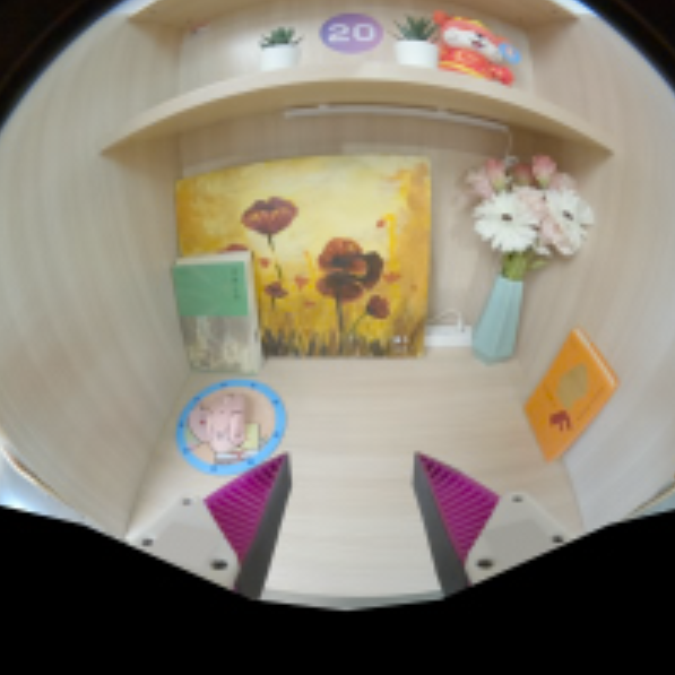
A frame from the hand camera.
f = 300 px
How far back from the lens is pixel x=232, y=181?
A) 22.4 cm B) 100.9 cm C) 47.5 cm
C) 47.5 cm
Pixel x=412, y=201 — depth?
A) 84.2 cm B) 46.6 cm C) 151.9 cm
B) 46.6 cm
How far do you reckon pixel x=232, y=181 is from pixel x=452, y=320?
A) 103.4 cm B) 30.2 cm C) 55.9 cm
C) 55.9 cm
Judging from the image, how far is pixel x=439, y=391 from pixel x=201, y=273?
A) 108.7 cm B) 50.4 cm
B) 50.4 cm
